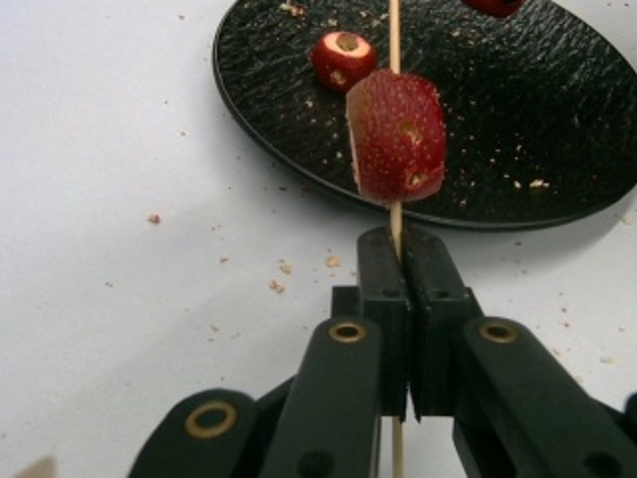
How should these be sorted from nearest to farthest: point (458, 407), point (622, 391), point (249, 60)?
point (458, 407), point (622, 391), point (249, 60)

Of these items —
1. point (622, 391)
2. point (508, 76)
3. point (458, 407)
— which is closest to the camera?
point (458, 407)

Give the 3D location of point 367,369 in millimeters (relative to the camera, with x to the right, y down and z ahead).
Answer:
(7, 19, 62)

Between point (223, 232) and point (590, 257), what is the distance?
0.476 feet

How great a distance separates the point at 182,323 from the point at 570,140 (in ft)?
0.589

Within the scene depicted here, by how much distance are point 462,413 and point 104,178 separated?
15.9 cm

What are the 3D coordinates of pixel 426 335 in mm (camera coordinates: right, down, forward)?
(19, 17, 74)

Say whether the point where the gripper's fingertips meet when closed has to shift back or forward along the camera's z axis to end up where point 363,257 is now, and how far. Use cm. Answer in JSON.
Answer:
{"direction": "back", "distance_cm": 1.8}

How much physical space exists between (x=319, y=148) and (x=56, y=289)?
10.3 centimetres

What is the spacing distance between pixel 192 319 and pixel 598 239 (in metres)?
0.162

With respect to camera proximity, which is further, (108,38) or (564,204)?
(108,38)

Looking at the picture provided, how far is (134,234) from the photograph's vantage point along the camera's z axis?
161 millimetres

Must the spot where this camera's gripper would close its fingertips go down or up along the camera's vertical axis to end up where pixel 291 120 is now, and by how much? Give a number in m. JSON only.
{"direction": "up", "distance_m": 0.055}

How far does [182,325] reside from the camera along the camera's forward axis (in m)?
0.142

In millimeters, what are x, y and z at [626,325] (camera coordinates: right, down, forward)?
(112, 32, 149)

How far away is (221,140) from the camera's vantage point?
19.2 cm

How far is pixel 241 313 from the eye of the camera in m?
0.145

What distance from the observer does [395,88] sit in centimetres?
8.3

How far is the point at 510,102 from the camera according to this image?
0.678 feet

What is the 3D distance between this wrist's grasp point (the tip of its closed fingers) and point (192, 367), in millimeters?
69

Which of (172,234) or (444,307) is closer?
(444,307)

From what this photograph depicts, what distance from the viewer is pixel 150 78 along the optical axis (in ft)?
0.700

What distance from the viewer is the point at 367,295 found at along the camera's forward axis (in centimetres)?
7.8

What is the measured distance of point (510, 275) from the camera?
0.521 ft

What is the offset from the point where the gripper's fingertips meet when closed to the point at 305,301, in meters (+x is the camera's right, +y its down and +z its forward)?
(-0.023, 0.015, 0.037)

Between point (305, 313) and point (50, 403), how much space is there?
0.077 meters

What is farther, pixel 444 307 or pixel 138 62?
pixel 138 62
